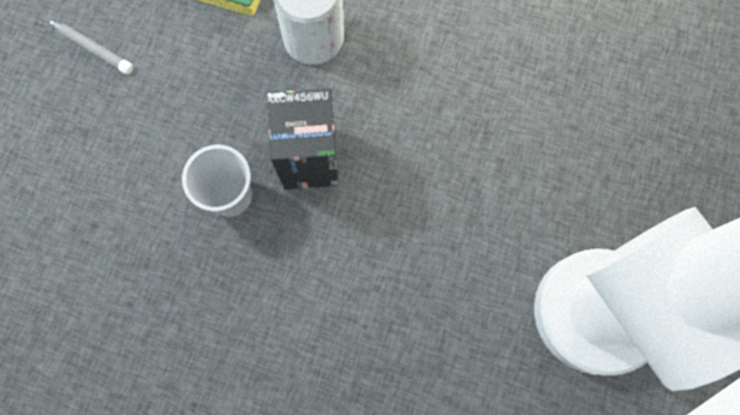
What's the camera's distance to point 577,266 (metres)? 0.717
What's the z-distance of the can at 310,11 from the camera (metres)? 0.695
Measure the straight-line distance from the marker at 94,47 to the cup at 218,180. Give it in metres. 0.230
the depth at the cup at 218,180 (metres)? 0.759
